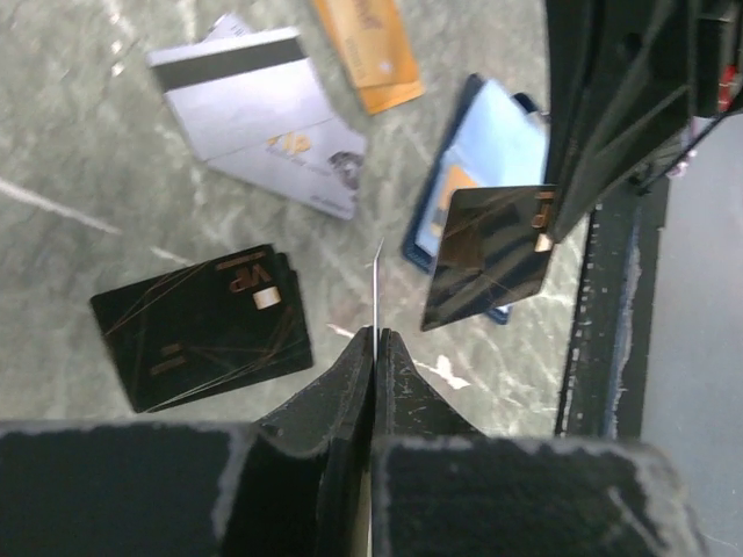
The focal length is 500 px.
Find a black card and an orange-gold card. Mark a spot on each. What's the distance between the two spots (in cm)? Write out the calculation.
Black card: at (202, 325), depth ≈ 23.4 cm
Orange-gold card: at (363, 23), depth ≈ 31.2 cm
Gap across the image ≈ 19.4 cm
Depth gap = 31.2 − 23.4 = 7.8 cm
Total distance = √(gap across the image² + depth gap²) = √(19.4² + 7.8²) = 20.9 cm
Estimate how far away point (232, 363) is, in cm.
24.1
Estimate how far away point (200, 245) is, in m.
0.240
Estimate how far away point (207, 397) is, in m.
0.235
